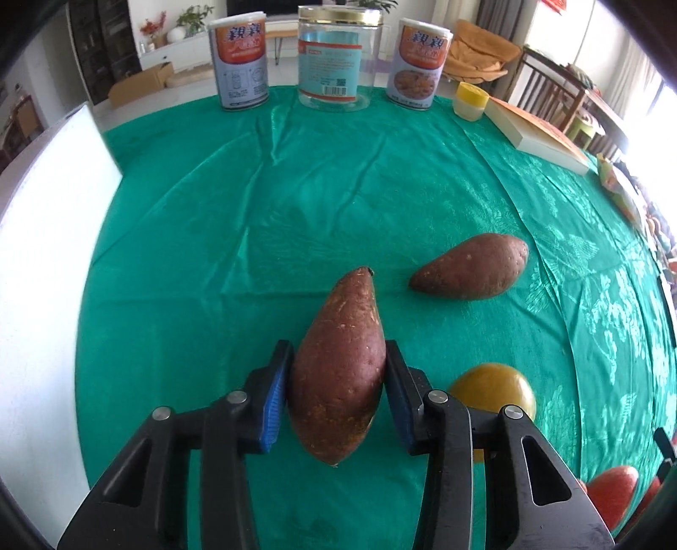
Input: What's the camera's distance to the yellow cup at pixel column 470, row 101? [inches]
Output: About 10.0 inches.
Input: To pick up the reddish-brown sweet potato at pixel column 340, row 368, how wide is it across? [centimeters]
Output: 3.7 centimeters wide.
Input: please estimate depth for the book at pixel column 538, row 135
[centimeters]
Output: 25.5 centimeters, roughly.
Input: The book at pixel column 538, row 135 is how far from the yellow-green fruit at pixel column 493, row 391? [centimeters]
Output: approx 38.9 centimeters
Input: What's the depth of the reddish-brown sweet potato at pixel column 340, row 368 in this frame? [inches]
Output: 3.6 inches from the camera.
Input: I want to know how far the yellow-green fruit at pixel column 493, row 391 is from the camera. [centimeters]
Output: Roughly 8.9 centimeters.
